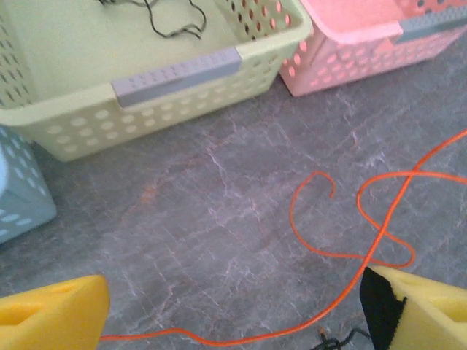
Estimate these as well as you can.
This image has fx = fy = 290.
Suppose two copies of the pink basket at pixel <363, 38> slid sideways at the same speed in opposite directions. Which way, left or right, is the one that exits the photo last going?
left
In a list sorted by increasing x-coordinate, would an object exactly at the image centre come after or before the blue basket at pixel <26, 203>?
after
